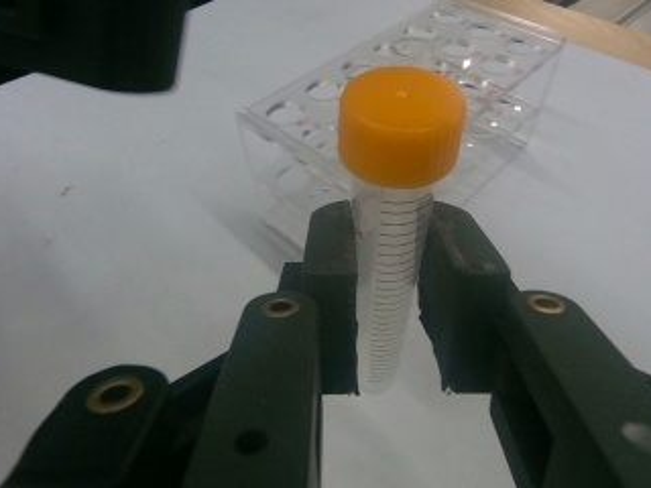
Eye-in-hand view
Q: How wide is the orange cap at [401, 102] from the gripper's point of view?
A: I'd say 0.7 in.
